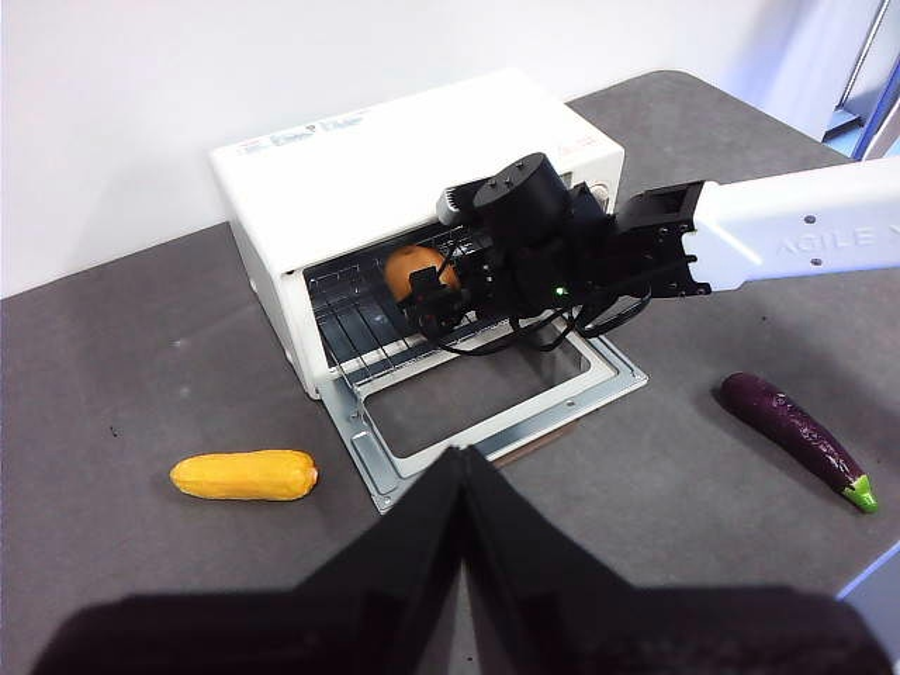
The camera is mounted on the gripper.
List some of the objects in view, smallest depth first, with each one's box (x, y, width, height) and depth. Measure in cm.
- white toaster oven: [211, 70, 436, 442], 55.8 cm
- orange round bread: [384, 245, 76, 57], 58.7 cm
- purple eggplant: [721, 373, 157, 140], 62.4 cm

